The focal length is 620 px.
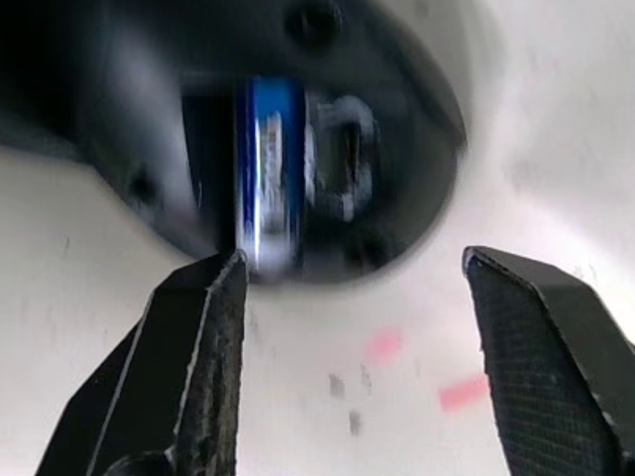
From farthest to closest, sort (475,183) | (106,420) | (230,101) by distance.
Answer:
(475,183) > (230,101) > (106,420)

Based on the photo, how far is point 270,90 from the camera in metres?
0.10

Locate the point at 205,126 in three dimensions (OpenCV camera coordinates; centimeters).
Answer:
(-1.8, -1.8, 9.8)

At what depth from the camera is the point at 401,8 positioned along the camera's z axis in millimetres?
114

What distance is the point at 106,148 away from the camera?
4.11 inches

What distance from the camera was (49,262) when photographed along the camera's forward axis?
139mm

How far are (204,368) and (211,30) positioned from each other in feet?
0.17

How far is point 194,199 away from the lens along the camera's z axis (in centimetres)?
10.2

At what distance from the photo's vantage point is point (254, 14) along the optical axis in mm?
93

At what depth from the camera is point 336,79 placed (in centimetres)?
9.6

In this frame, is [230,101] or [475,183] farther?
[475,183]

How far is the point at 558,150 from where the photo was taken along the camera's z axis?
118mm

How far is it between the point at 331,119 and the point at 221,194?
0.02 meters

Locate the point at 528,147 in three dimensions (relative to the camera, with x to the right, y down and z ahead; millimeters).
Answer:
(40, -17, 118)

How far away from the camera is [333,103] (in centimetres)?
9.7

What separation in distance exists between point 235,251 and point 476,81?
0.181 ft

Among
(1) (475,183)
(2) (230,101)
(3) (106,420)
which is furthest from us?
(1) (475,183)

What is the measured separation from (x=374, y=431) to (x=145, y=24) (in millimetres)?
96

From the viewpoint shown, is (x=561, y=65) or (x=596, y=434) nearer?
(x=596, y=434)

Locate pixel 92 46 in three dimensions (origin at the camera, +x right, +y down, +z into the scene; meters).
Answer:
(-0.036, -0.031, 0.098)

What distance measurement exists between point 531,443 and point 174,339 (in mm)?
45

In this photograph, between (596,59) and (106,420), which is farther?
(596,59)

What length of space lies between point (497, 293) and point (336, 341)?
0.169ft
